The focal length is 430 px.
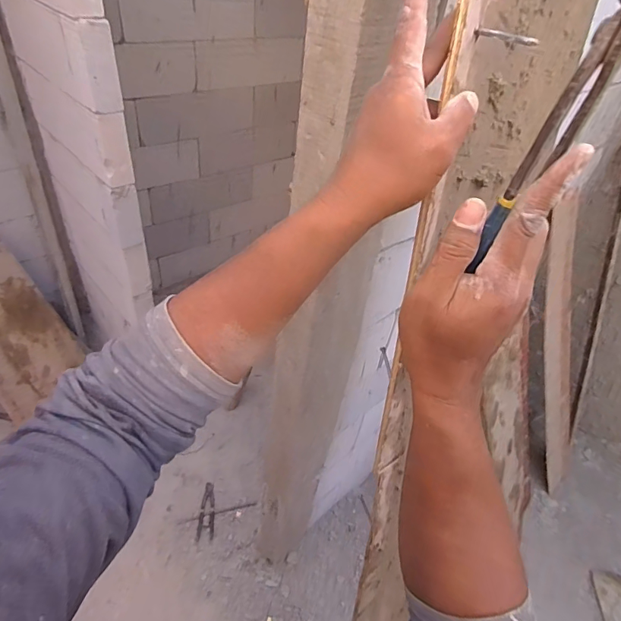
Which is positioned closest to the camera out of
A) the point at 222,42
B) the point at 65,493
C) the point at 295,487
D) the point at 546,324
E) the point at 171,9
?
the point at 65,493

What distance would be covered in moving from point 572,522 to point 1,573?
204.5 cm

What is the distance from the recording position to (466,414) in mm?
312

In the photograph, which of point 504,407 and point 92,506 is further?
point 504,407

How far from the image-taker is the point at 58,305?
1.93 m

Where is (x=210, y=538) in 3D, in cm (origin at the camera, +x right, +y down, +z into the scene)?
(-35.5, 81.1, 154.2)

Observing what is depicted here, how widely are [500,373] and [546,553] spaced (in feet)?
3.42

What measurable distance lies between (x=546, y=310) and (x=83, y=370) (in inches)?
61.03

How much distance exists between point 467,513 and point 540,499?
1815 millimetres

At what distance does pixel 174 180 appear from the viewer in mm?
2068

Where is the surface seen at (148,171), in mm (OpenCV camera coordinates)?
(-731, -628, 1956)

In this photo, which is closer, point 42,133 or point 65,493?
point 65,493

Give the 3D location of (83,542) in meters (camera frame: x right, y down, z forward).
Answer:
(-0.135, 0.139, 0.259)

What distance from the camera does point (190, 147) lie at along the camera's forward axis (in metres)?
2.05

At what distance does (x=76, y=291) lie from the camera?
6.317ft

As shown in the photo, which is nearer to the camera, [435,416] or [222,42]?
[435,416]

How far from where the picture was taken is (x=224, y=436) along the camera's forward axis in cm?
177.3

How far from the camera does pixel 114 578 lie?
1402 millimetres

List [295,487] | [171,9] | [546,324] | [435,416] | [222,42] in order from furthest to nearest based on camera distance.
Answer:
1. [222,42]
2. [171,9]
3. [546,324]
4. [295,487]
5. [435,416]

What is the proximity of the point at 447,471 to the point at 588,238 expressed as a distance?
1.66 meters

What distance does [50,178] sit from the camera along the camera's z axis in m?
1.68

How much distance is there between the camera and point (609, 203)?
1545mm

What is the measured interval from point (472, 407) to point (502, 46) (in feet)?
0.88
